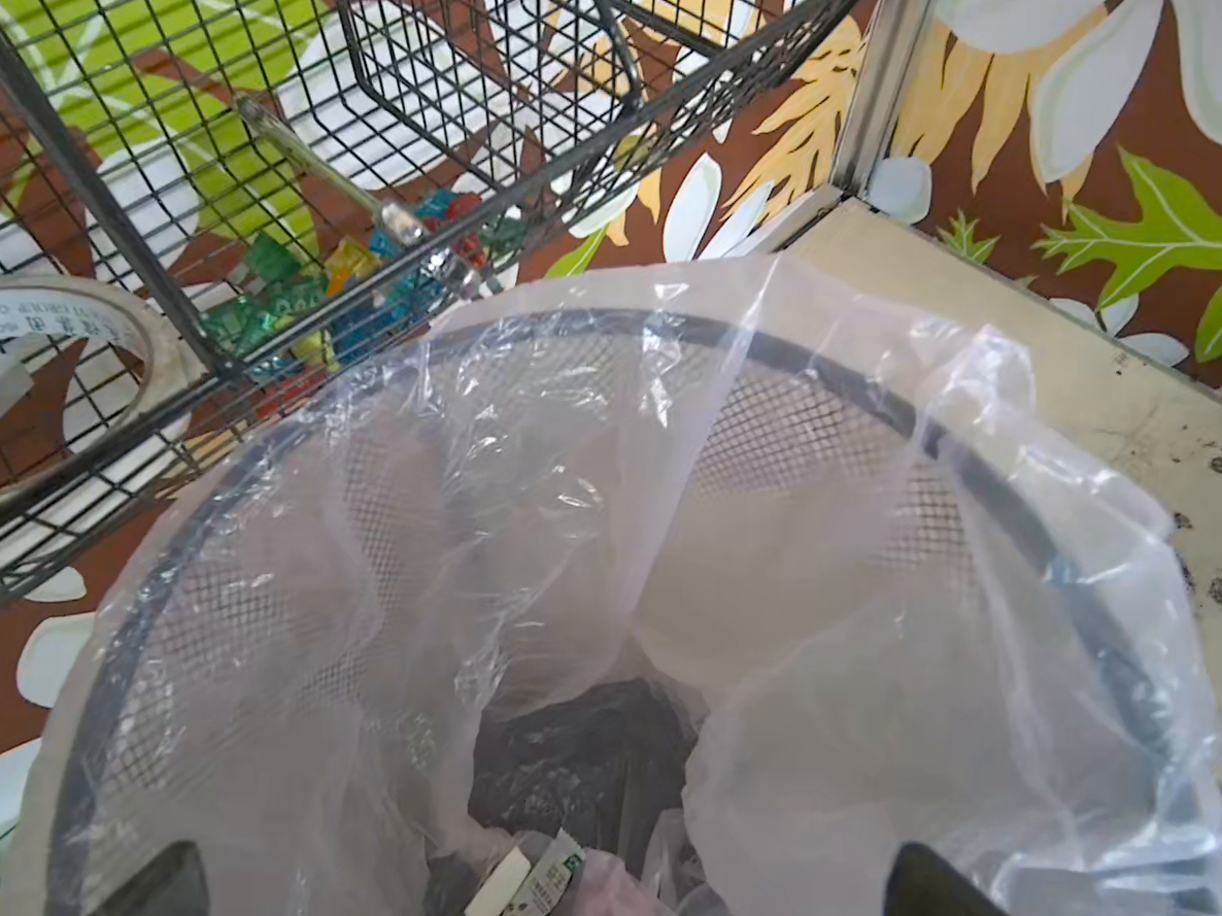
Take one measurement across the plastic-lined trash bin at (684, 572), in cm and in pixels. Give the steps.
Physical size ~ 24.4 cm
Edge pixels: (63, 693), (1206, 683)
Size in pixels = sqrt((1206 - 63)**2 + (693 - 683)**2) = 1143 px
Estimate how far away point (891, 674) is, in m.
0.178
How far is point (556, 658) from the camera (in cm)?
31.1
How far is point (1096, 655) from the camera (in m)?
0.147
